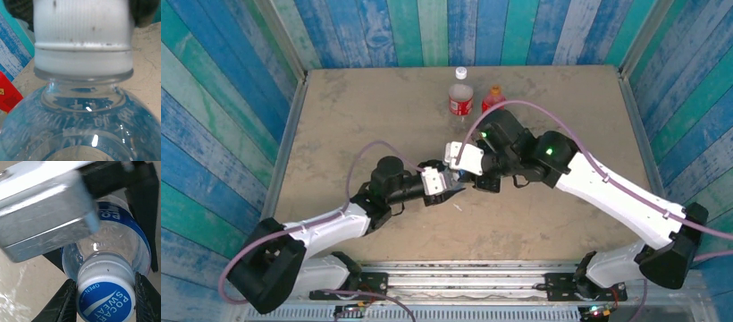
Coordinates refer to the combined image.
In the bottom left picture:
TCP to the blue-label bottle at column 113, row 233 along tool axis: 3.7 centimetres
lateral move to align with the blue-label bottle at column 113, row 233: right: 0.4 centimetres
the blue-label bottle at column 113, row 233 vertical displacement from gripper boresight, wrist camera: up: 0.8 centimetres
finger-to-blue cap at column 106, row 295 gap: 1.3 centimetres
